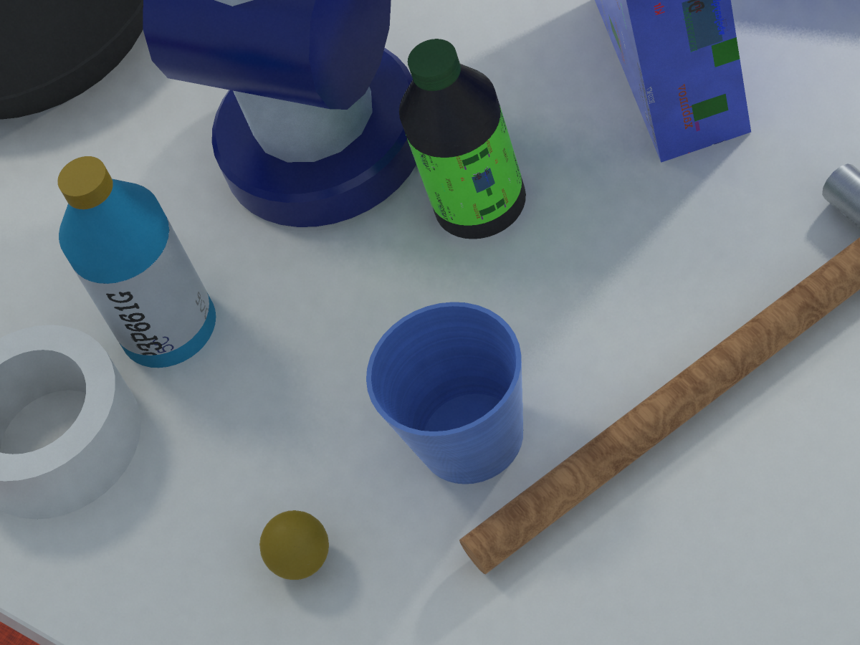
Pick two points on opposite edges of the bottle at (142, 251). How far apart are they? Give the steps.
Actual size ≈ 6.4 cm
Edges: (85, 287), (174, 232)
Apparent size = √((174 - 85)² + (287 - 232)²) = 105 px
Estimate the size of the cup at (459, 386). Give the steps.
Actual size ≈ 10.6 cm
Edges: (400, 320), (518, 452)
Apparent size = √((518 - 400)² + (452 - 320)²) = 177 px
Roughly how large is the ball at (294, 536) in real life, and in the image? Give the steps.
Actual size ≈ 4.0 cm
Edges: (294, 510), (294, 579)
Apparent size = 579 - 510 = 69 px
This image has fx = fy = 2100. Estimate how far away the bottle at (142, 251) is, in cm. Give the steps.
Depth = focal length × actual size / apparent size = 2100 × 6.4 / 105 = 128.0 cm
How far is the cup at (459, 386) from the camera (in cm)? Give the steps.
Depth = focal length × actual size / apparent size = 2100 × 10.6 / 177 = 125.8 cm
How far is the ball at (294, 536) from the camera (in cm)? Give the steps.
Depth = focal length × actual size / apparent size = 2100 × 4.0 / 69 = 121.7 cm
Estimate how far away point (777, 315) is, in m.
1.24
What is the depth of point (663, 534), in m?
1.21
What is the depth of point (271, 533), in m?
1.22
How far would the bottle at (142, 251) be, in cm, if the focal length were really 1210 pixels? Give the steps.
Depth = focal length × actual size / apparent size = 1210 × 6.4 / 105 = 73.8 cm
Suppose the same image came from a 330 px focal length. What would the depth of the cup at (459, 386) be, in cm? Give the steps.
Depth = focal length × actual size / apparent size = 330 × 10.6 / 177 = 19.8 cm
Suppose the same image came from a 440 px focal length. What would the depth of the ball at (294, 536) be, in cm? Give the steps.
Depth = focal length × actual size / apparent size = 440 × 4.0 / 69 = 25.5 cm
